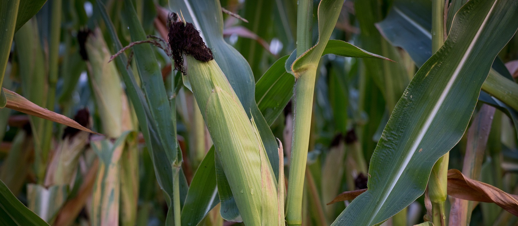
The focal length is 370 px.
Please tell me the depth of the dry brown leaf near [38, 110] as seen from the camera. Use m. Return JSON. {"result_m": 0.491}
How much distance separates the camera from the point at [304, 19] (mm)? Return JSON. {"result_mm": 450}
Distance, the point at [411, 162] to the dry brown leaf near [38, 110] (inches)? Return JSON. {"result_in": 18.9}
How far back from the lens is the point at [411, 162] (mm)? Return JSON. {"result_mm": 455}
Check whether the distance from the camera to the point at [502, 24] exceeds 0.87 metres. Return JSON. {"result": false}
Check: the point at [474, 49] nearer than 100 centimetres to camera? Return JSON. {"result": true}
